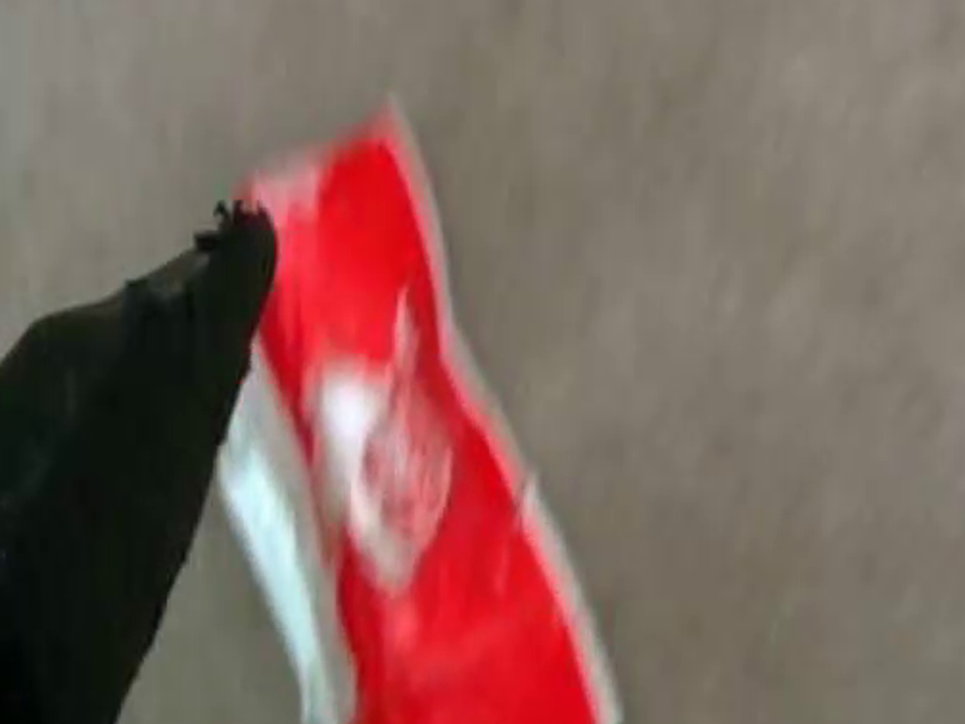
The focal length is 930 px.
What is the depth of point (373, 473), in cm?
26.5
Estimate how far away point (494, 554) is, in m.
0.286
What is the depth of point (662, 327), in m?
0.337
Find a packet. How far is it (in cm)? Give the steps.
Pixel: (419, 496)
Opposite edges: (238, 536), (509, 435)
Span in the image = √((509 - 238)² + (536 - 435)²) = 289 px
True span ≈ 8.8 cm
Distance from the camera = focal length × true span / span in the image = 930 × 8.8 / 289 = 28.3 cm
